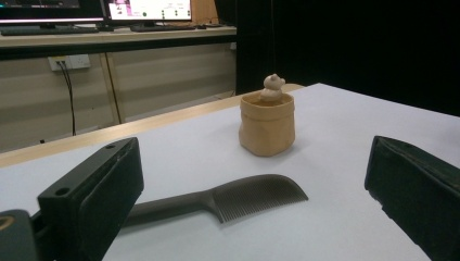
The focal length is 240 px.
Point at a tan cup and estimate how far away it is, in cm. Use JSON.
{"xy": [267, 128], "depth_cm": 31.4}
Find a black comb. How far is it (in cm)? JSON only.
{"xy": [253, 194], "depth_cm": 26.1}
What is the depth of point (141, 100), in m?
1.501
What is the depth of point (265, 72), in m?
1.555
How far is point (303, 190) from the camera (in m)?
0.278
